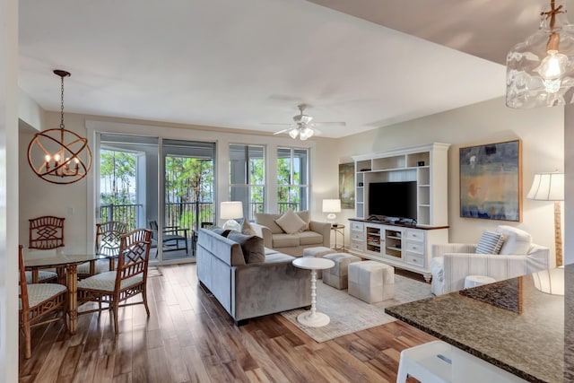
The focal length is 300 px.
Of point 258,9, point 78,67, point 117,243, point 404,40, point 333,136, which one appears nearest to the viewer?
point 258,9

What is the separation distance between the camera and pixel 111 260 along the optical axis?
356cm

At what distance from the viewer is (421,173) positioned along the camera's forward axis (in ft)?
16.6

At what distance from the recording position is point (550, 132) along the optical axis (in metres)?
3.68

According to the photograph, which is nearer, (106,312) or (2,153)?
(2,153)

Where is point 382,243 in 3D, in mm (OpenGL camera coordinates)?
(1733, -944, -5480)

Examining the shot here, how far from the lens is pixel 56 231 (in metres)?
4.84

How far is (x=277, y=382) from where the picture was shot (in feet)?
7.00

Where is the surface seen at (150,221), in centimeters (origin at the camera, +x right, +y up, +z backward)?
(-262, -57, -578)

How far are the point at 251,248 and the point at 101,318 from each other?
177 cm

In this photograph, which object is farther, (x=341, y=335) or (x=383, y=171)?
(x=383, y=171)

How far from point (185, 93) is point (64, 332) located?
9.77ft

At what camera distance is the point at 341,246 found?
7.16m

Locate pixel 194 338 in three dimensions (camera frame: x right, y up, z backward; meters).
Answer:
(-0.85, -1.34, -2.75)

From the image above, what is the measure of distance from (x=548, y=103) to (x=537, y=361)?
1.47m

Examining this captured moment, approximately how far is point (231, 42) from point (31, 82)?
2.70 m

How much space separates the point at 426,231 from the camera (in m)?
4.66

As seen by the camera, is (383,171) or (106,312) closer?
(106,312)

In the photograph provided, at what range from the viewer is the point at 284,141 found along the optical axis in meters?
6.78

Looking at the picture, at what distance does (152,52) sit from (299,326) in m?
2.97

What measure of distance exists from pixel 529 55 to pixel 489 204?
3.39 m

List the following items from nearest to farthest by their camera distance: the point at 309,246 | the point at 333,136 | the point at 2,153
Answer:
the point at 2,153, the point at 309,246, the point at 333,136

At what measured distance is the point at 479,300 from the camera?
1.17 meters
